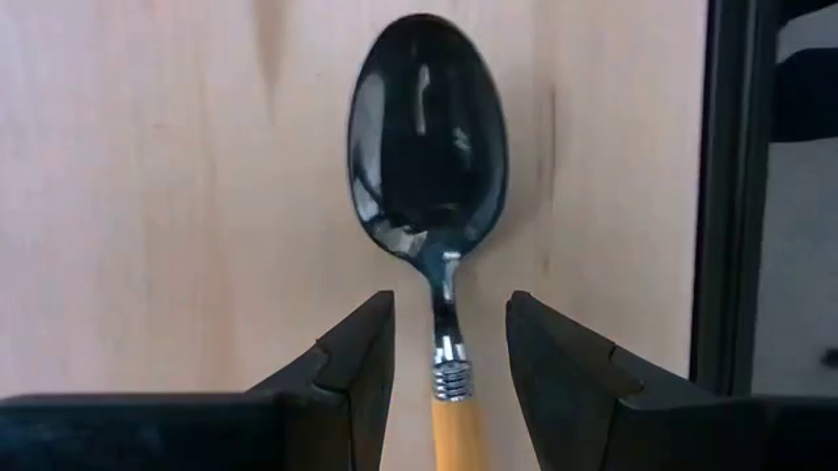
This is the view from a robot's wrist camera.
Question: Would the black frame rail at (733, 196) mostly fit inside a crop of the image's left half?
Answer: no

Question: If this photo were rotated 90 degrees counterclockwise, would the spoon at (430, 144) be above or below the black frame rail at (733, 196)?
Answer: below

